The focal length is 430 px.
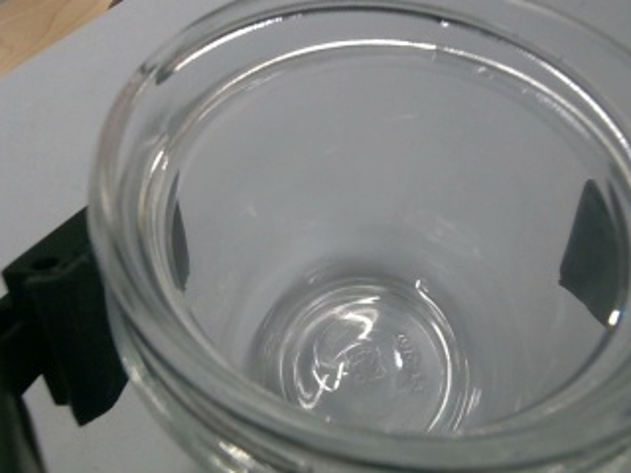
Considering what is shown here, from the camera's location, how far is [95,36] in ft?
0.806

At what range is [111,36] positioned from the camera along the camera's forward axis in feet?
0.806

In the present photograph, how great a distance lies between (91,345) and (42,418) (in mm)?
90

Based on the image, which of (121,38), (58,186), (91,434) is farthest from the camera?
(121,38)

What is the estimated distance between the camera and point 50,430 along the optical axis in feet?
0.451

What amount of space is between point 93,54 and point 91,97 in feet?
0.115

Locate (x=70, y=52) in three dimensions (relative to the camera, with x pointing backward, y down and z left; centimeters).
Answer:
(-23.9, -9.9, 13.1)

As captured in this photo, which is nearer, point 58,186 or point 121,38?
point 58,186

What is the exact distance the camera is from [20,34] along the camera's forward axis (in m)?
0.275

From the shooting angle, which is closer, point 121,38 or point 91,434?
point 91,434

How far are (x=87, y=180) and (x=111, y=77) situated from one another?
6.8 cm

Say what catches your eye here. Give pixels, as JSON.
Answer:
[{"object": "glass jar", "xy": [415, 245]}]

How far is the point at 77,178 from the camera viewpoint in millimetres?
192

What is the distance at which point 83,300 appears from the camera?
2.73 inches

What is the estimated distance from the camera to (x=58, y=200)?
186 millimetres

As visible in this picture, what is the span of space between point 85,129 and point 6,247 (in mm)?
65

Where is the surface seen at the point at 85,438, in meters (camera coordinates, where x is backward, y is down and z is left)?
(-0.136, 0.062, 0.070)

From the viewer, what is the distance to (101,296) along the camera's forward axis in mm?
72
